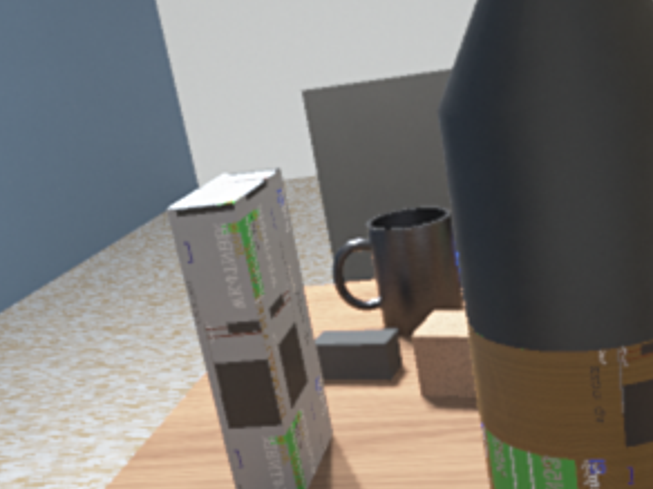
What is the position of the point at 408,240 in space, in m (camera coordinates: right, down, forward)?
(0.067, -0.003, 0.702)

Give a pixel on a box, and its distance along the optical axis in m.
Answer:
(358, 353), 0.650 m

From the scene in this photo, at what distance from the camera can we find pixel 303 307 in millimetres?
547

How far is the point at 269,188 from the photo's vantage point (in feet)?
1.674

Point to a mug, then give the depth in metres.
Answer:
[405,266], 0.709 metres

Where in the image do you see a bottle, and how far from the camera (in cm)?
(589, 302), 26.2 cm

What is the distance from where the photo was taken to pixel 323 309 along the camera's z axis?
83.8cm

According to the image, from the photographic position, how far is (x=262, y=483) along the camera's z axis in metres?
0.501

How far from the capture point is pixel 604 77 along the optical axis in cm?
24.7

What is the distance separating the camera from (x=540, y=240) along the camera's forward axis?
0.858 ft

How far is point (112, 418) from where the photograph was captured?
2.316m

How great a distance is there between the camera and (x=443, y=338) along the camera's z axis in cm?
58.7
